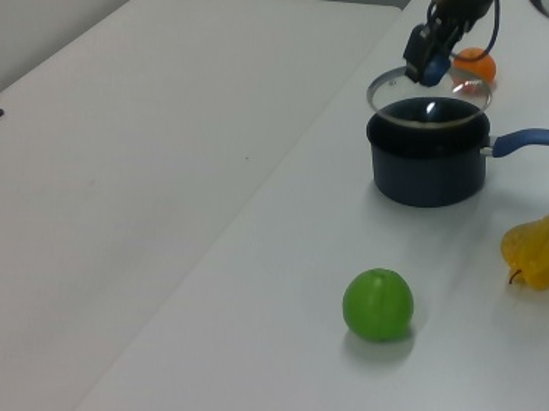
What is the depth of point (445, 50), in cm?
119.4
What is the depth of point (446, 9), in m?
1.07
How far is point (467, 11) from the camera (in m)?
1.06
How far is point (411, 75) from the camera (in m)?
1.15
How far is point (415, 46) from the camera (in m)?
1.09
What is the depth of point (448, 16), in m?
1.07
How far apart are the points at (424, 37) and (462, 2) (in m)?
0.06
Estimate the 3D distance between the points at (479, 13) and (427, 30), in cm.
6.4
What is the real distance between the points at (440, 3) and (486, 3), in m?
0.05
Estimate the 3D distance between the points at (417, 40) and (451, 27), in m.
0.05
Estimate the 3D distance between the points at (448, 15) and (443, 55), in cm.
13.2
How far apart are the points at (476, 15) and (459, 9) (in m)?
0.02
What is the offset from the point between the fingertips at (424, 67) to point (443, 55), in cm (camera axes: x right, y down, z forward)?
2.6, -1.7, 1.0
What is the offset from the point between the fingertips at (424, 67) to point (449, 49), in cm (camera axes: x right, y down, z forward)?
3.3, -2.3, -0.2
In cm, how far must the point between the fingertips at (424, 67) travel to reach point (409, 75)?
4.3
